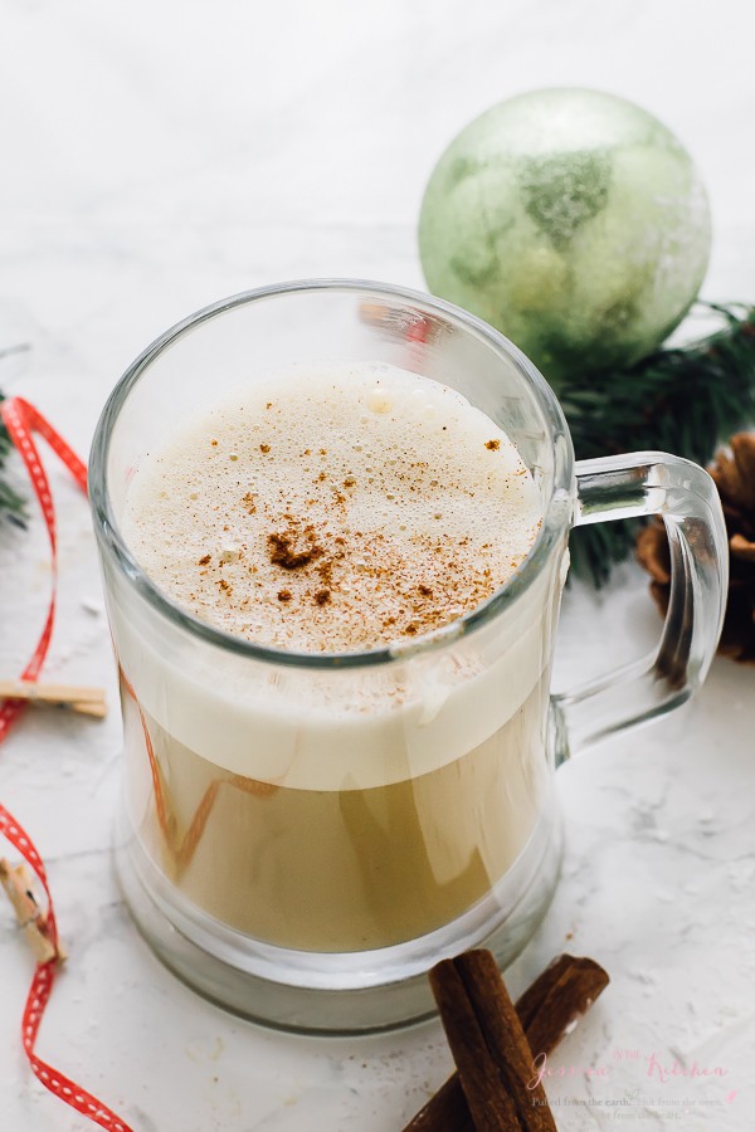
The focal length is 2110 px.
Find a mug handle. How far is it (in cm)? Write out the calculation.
Location: (685, 595)
Edges: (629, 726), (675, 457)
Size in pixels = sqrt((675 - 629)^2 + (726 - 457)^2) = 273 px
Actual size: about 5.2 cm
Depth = focal length * actual size / size in pixels = 2110 * 5.2 / 273 = 40.2 cm
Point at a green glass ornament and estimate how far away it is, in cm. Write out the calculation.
Location: (568, 228)
Edges: (444, 152), (688, 303)
Size in pixels = sqrt((688 - 444)^2 + (303 - 152)^2) = 287 px
Actual size: about 6.3 cm
Depth = focal length * actual size / size in pixels = 2110 * 6.3 / 287 = 46.3 cm
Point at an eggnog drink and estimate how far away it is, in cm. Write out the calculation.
Location: (339, 580)
Edges: (334, 947), (339, 369)
Size in pixels = sqrt((339 - 334)^2 + (947 - 369)^2) = 578 px
Actual size: about 10.4 cm
Depth = focal length * actual size / size in pixels = 2110 * 10.4 / 578 = 38.0 cm
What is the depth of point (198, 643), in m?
0.351
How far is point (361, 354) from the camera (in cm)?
41.5
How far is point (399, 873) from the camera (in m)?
0.390
